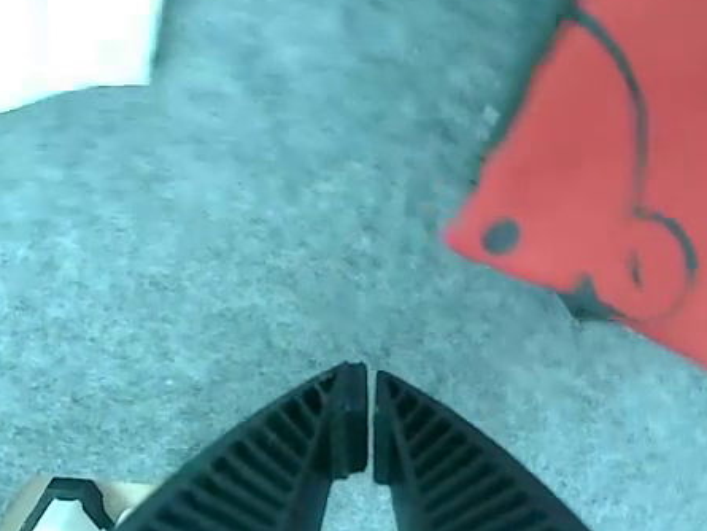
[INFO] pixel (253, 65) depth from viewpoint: 20.9 cm
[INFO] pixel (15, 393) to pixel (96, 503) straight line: 5.2 cm
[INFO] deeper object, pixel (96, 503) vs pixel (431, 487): pixel (96, 503)
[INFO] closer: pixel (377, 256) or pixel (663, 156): pixel (663, 156)
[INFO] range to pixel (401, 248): 22.7 cm
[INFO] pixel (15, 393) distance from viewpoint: 25.6 cm
